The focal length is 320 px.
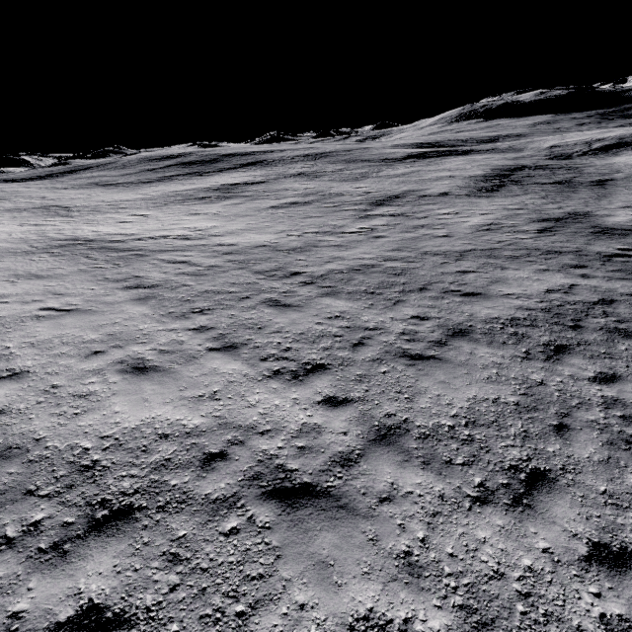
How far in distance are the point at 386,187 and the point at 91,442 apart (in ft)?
98.4

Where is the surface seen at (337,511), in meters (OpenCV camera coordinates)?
(0.28, 2.61, 4.23)

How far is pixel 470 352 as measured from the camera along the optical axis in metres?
7.48

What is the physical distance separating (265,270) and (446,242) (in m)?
8.67

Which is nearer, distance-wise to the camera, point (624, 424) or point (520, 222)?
point (624, 424)

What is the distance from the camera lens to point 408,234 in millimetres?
16312

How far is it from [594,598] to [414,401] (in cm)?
320

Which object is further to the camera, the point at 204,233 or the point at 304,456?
the point at 204,233

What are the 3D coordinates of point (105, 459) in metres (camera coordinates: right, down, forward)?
(-3.10, 2.11, 4.65)

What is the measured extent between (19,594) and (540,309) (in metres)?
11.6

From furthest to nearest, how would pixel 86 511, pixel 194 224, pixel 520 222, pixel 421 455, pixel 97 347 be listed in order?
pixel 194 224
pixel 520 222
pixel 97 347
pixel 421 455
pixel 86 511

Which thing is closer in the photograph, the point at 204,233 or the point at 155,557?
the point at 155,557

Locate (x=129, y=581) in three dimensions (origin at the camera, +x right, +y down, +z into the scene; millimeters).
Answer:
(-2025, 2884, 3438)

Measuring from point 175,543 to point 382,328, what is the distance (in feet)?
20.5

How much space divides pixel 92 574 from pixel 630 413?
864 centimetres

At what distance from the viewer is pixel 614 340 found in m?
7.76

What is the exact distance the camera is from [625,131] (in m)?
45.0

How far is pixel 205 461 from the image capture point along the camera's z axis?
4.75 metres

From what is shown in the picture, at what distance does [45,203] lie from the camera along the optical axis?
1296 inches

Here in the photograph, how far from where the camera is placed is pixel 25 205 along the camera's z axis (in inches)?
1243

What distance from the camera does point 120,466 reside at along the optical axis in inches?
180

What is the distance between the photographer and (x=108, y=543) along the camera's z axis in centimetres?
373

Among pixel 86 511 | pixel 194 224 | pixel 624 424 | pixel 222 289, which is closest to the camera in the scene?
pixel 86 511
